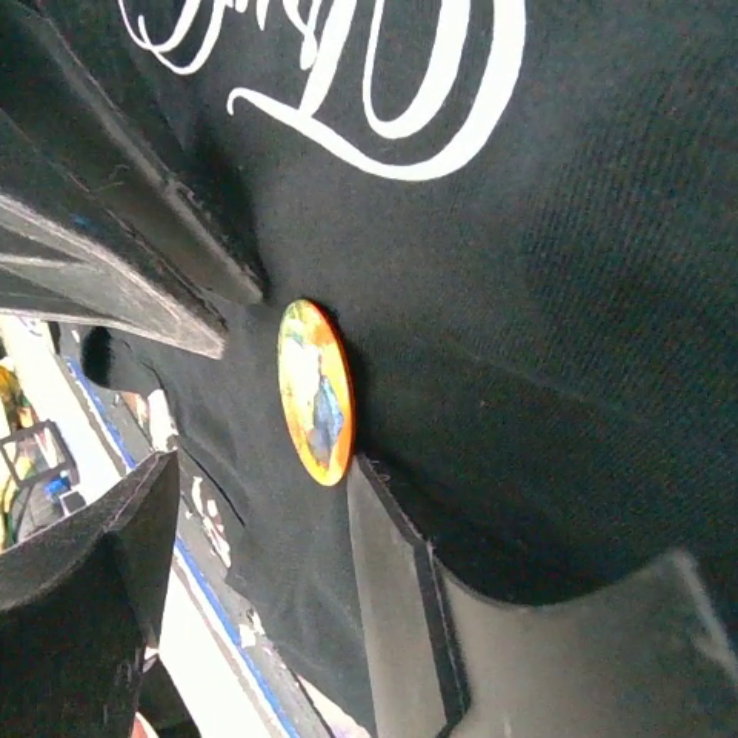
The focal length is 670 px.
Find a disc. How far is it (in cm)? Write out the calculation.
Pixel: (312, 380)
Edge pixels: (302, 300), (329, 485)
Apparent size = sqrt((329 - 302)^2 + (485 - 300)^2) = 187 px
Actual size ≈ 4.4 cm
Depth = focal length * actual size / apparent size = 670 * 4.4 / 187 = 15.8 cm
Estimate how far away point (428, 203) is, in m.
0.104
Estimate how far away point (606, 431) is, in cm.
9.0
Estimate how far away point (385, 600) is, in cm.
10.3
